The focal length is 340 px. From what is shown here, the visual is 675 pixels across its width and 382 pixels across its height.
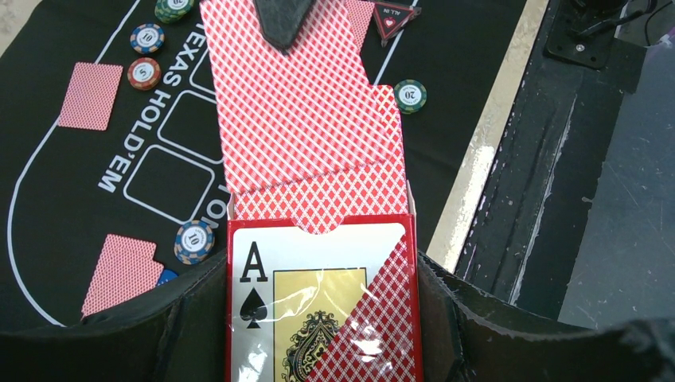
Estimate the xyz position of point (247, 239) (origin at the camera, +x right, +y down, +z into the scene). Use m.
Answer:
(-0.032, 0.015, 0.115)

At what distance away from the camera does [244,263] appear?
11.2 cm

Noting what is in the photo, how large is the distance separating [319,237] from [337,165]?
2.7 centimetres

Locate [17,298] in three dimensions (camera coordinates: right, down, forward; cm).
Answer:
(-35.9, 11.4, 37.3)

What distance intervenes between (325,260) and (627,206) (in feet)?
1.338

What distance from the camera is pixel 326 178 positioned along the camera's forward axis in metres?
0.123

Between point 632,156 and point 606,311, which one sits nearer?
point 606,311

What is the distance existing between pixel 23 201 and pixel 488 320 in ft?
1.710

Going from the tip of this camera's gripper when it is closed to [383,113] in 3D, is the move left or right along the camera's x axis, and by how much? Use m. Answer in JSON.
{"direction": "right", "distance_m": 0.023}

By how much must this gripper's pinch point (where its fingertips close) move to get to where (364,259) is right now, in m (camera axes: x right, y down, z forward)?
(0.015, -0.003, -0.036)

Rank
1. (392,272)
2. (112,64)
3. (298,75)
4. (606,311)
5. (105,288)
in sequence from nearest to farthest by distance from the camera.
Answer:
(392,272), (298,75), (606,311), (105,288), (112,64)

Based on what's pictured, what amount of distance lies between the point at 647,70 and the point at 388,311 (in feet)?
1.643

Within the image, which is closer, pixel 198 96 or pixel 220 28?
pixel 220 28

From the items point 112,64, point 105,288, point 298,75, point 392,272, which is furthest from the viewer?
point 112,64

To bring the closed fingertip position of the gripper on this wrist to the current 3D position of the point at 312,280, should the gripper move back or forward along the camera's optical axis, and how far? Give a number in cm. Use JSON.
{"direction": "back", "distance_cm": 3.7}

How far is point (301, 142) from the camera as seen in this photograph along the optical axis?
5.03 inches

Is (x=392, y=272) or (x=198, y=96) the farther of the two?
(x=198, y=96)

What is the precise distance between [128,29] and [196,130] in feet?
0.589

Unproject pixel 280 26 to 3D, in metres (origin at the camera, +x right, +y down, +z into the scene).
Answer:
(-0.025, -0.067, 0.137)

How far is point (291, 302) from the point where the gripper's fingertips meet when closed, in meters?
0.041

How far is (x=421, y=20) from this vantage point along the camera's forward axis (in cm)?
43.5

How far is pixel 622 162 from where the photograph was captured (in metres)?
0.380

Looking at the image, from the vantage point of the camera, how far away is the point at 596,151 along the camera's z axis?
384mm

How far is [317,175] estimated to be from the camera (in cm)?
12.3

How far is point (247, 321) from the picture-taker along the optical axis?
0.097 meters

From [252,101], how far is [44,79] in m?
0.472

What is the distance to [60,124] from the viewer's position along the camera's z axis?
16.43 inches
